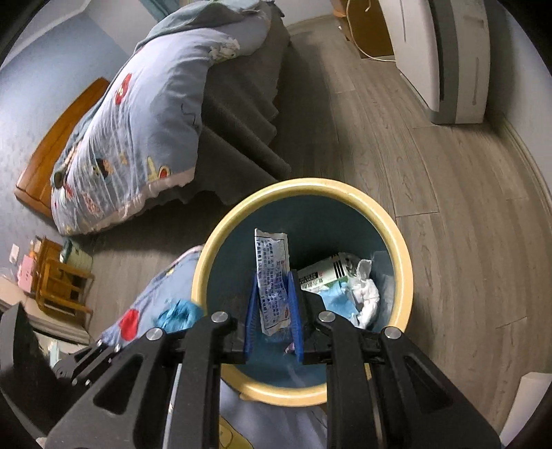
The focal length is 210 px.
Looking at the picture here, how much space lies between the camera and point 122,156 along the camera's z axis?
39.6 cm

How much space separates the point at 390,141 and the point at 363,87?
35.8 centimetres

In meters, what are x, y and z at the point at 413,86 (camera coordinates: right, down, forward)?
(0.505, -0.503, 0.509)

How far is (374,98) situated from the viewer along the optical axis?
63.2cm

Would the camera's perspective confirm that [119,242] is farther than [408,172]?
Yes

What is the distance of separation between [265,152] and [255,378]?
0.412 metres

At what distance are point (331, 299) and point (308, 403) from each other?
6.65 inches

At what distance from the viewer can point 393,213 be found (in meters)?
0.442

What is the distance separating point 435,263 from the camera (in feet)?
1.145

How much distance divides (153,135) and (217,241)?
0.579 feet

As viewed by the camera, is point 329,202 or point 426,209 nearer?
point 329,202

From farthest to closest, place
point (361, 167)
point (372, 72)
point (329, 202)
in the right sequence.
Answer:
point (372, 72)
point (361, 167)
point (329, 202)

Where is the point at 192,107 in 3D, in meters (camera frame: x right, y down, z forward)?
(-0.113, -0.166, 0.249)

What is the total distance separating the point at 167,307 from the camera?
29.9 cm

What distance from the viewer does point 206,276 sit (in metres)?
0.271

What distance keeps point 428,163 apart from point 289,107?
619 millimetres

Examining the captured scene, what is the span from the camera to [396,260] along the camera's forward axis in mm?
169

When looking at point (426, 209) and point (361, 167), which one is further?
point (361, 167)

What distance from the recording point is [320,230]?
31.9 centimetres

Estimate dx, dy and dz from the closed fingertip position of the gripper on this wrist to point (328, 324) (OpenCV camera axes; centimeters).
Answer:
(2.0, 0.2, -5.5)

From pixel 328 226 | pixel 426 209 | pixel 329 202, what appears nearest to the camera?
pixel 329 202

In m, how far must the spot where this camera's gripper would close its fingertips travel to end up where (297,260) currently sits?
0.274

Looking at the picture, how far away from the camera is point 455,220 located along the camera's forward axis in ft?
1.167

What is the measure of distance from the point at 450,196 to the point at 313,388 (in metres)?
0.511

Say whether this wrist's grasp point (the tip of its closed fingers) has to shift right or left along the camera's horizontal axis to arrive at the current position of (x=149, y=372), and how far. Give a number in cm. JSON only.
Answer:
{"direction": "left", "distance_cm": 3.9}

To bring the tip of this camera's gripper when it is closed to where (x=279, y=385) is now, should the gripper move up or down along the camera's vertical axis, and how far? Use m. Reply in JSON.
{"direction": "down", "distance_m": 0.130}

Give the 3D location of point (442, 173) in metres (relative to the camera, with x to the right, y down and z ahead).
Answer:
(0.442, -0.138, 0.412)
